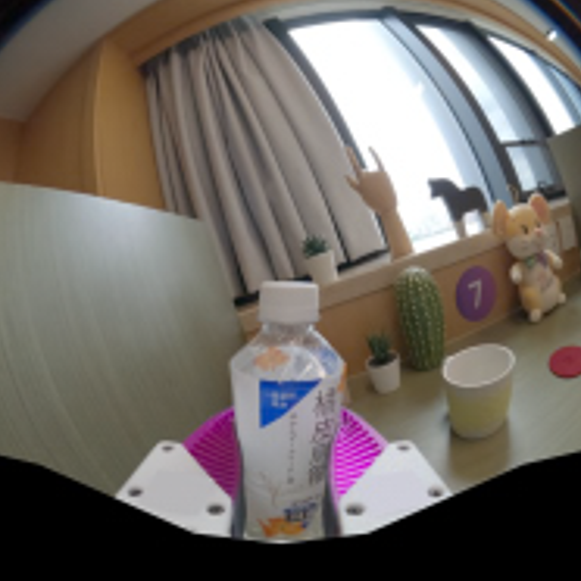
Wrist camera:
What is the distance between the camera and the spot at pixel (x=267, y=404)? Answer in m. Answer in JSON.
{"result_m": 0.100}
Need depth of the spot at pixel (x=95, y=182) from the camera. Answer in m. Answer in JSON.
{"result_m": 0.559}
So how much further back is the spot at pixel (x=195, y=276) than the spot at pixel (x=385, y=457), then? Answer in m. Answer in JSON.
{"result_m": 0.336}
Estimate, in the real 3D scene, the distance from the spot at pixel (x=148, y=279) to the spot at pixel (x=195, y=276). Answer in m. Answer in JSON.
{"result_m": 0.127}
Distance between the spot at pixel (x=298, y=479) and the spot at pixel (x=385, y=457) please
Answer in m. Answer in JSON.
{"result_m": 0.043}
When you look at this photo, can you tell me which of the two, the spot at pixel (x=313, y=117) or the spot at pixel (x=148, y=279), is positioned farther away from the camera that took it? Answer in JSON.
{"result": "spot at pixel (x=313, y=117)"}
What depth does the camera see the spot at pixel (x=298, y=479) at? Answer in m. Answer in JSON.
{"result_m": 0.103}
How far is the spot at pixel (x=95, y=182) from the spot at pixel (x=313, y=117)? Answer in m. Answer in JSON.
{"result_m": 0.734}
